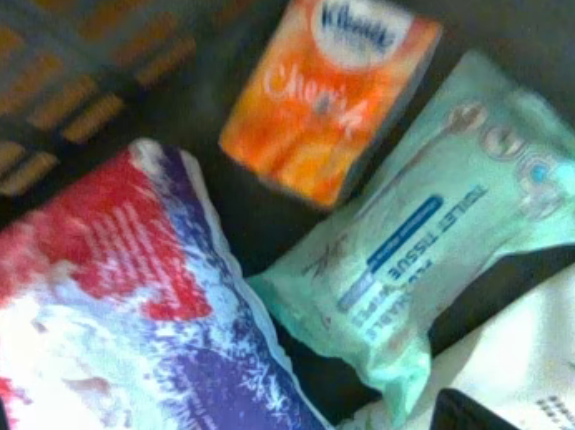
The separation between the fingertips and the packet at column 331, row 87 measures 5 inches.
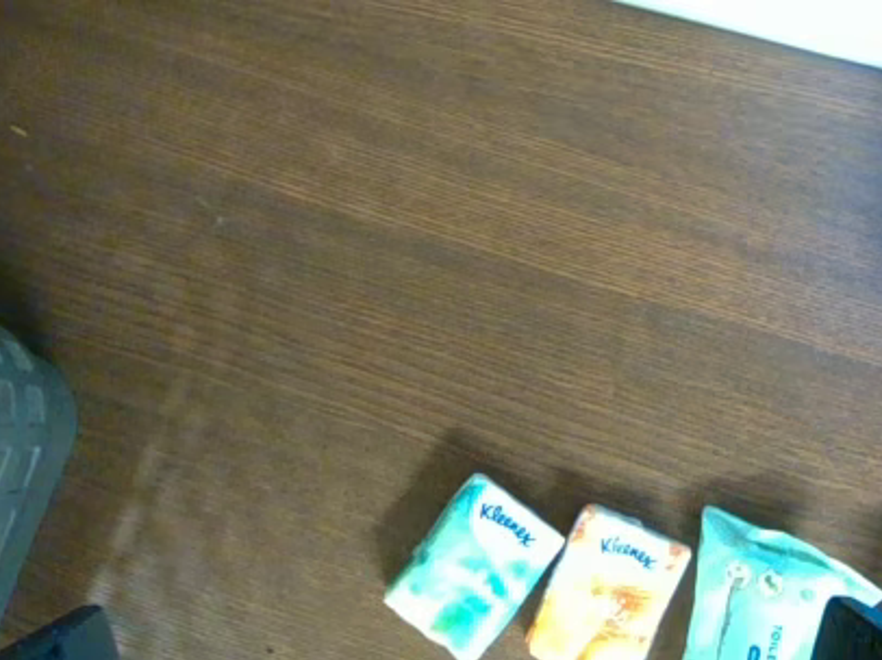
The separation between the fingertips and the packet at column 622, row 567 measures 10 inches.
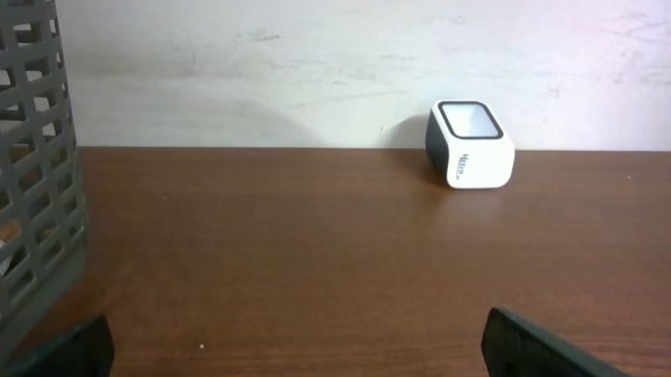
The separation between the fingertips and the basket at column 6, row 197 measures 10 inches.
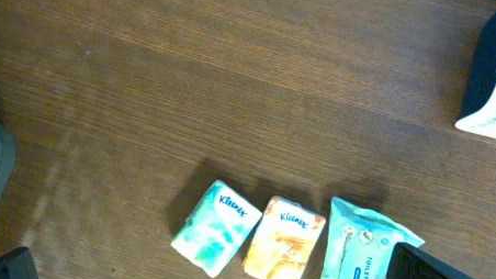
The separation between the fingertips and the packet at column 222, row 220 measures 9 inches.
